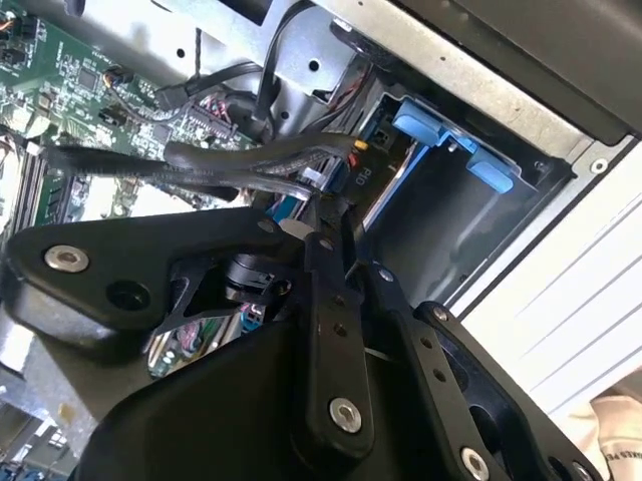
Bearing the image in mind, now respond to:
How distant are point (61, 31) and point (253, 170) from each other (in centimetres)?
21.8

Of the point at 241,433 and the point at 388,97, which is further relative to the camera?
the point at 388,97

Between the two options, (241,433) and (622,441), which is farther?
(622,441)

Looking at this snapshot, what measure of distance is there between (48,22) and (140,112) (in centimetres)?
7.7

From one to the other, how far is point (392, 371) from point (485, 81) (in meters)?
0.088

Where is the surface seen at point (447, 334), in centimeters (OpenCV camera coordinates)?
(3.5, 2.6, 10.7)

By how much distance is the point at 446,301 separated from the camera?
168 millimetres

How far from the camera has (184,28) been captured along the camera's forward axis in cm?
26.3

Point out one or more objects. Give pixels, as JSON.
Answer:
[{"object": "black disk wire", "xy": [292, 159]}]

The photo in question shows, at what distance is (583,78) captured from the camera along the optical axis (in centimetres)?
11.2

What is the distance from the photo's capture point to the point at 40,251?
6.8 centimetres

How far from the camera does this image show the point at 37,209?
292mm

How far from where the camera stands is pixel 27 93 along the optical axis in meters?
0.280

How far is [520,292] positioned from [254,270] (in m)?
0.313

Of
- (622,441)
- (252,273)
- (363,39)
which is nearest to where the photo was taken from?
(252,273)

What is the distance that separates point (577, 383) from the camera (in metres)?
0.393

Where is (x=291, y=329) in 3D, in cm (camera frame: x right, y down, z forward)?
(-0.6, 2.0, 8.7)

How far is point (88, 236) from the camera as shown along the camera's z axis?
0.249ft
